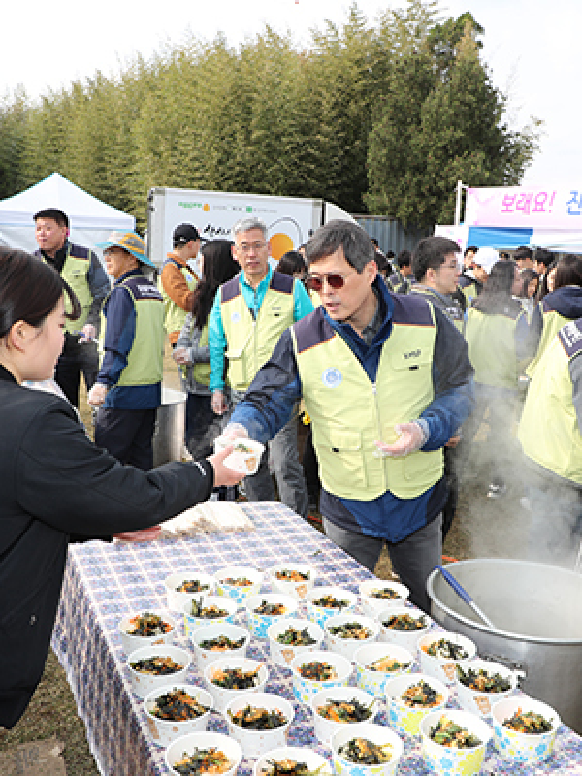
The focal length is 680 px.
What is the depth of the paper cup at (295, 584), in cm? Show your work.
Edge pixels: (267, 576), (316, 576)
Actual size ≈ 16.4 cm
Size in the image = 316 - 267 = 49 px
Distance from the camera = focal length * actual size / size in the image = 680 * 16.4 / 49 = 227.6 cm
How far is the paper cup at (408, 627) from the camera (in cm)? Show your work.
Edge pixels: (379, 613), (426, 632)
Actual size ≈ 14.7 cm
Size in the image = sqrt((426 - 379)^2 + (632 - 613)^2) = 51 px
Distance from the camera = focal length * actual size / size in the image = 680 * 14.7 / 51 = 196.0 cm
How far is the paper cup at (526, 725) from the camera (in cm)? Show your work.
Edge pixels: (492, 726), (562, 726)
Actual size ≈ 15.5 cm
Size in the image = 562 - 492 = 70 px
Distance from the camera = focal length * actual size / size in the image = 680 * 15.5 / 70 = 150.6 cm
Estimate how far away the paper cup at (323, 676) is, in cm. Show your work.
Edge pixels: (291, 670), (353, 670)
Actual size ≈ 15.7 cm
Size in the image = 353 - 291 = 62 px
Distance from the camera = focal length * actual size / size in the image = 680 * 15.7 / 62 = 172.2 cm
